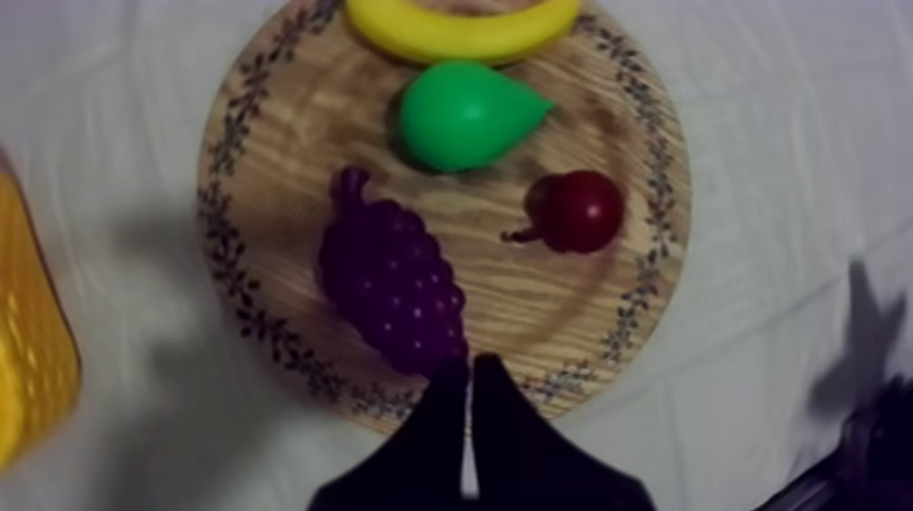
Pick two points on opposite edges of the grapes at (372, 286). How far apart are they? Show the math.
Physical size ≈ 7.1 cm
Edge pixels: (339, 313), (435, 238)
Size in the image = √((435 - 339)² + (313 - 238)²) = 122 px
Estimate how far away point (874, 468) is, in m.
0.350
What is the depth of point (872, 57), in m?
0.402
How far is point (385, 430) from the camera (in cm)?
31.3
